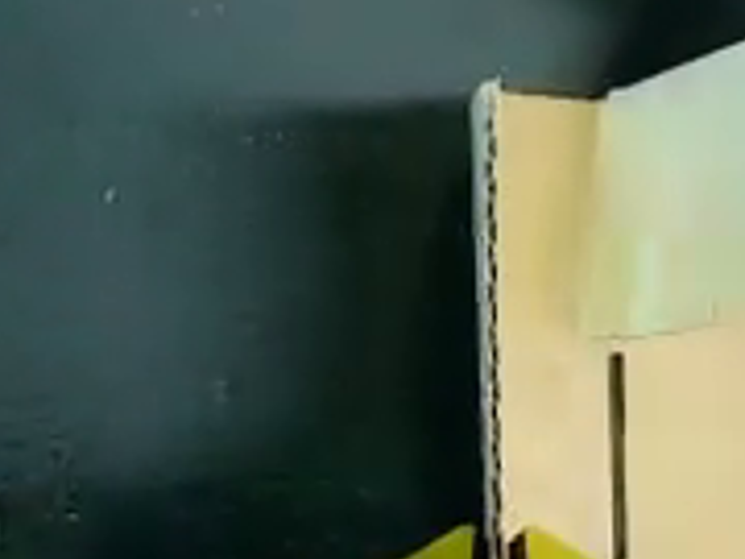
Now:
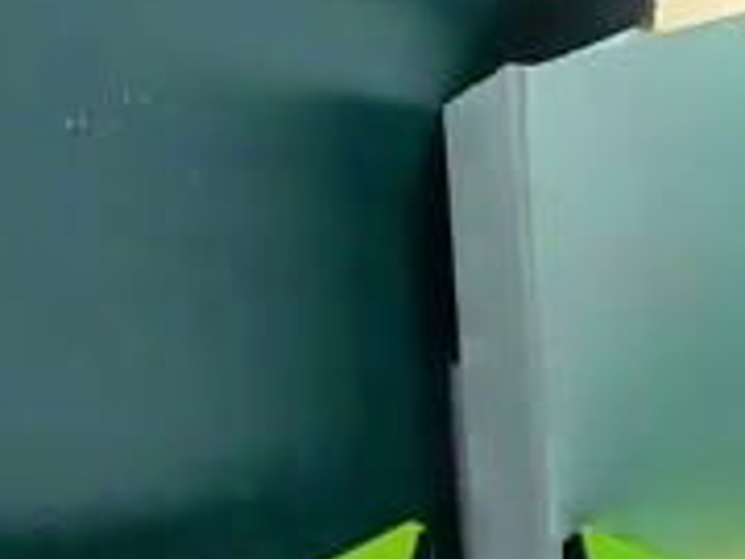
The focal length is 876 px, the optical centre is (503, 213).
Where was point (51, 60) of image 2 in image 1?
[191, 83]
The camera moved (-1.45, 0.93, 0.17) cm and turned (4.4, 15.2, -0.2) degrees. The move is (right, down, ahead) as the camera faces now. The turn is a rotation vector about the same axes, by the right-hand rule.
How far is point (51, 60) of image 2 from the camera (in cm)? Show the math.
Match in image 1: (191, 83)
Lens distortion: too large to triangulate
Estimated depth ≈ 9.7 cm
